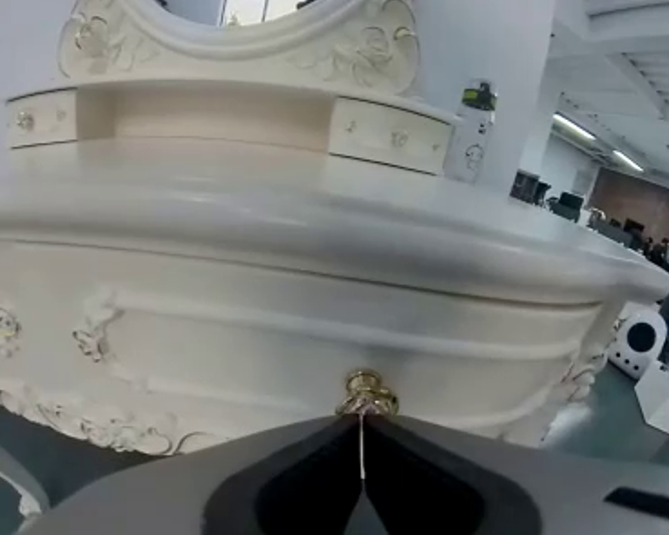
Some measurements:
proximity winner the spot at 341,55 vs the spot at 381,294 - The spot at 381,294
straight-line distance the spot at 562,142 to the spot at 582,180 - 945 millimetres
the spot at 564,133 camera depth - 3491 millimetres
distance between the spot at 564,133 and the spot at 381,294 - 5622 millimetres
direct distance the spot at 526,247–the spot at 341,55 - 445 millimetres
